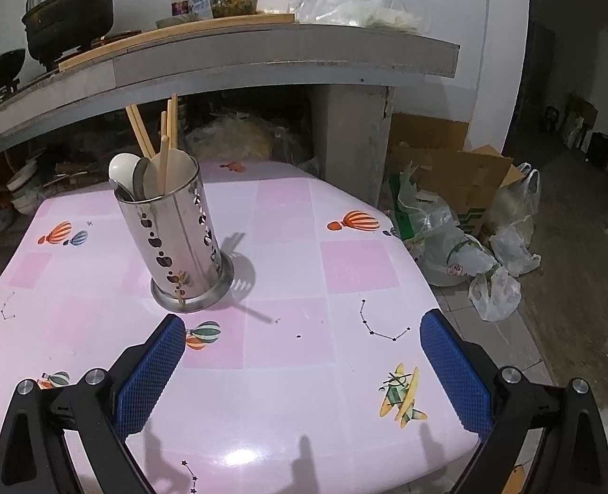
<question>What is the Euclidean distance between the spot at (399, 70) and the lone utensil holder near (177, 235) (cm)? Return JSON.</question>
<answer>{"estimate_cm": 43.3}</answer>
